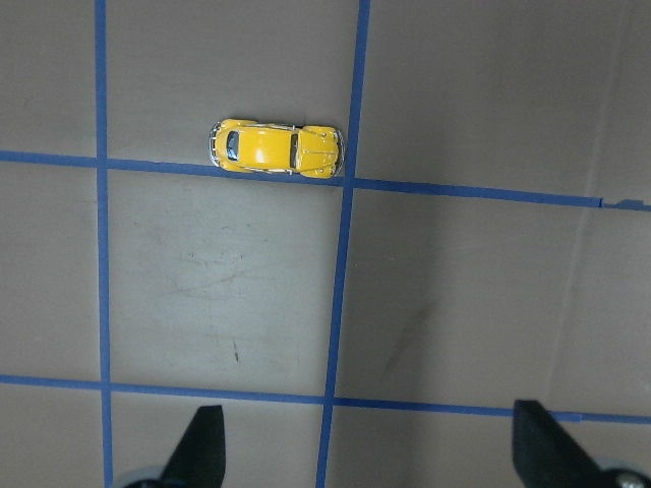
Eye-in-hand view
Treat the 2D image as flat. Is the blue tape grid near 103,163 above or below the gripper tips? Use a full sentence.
In the 2D image, the blue tape grid near 103,163 is above the gripper tips.
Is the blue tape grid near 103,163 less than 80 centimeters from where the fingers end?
Yes.
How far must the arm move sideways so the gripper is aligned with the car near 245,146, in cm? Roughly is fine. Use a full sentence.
Compared with the fingertips, the car near 245,146 sits off to the side by 9 centimeters to the left.
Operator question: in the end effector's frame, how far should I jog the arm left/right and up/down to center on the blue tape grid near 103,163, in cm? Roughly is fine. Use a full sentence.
To center the blue tape grid near 103,163 on the tool axis, the gripper moves 23 centimeters to the left and 10 centimeters up.
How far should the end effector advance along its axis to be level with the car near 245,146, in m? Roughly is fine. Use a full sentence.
In the gripper's forward direction, the gap from the tips to the car near 245,146 measures 0.27 meters.
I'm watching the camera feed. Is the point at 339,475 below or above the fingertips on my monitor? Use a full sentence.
In the camera image, the point at 339,475 is below the fingertips.
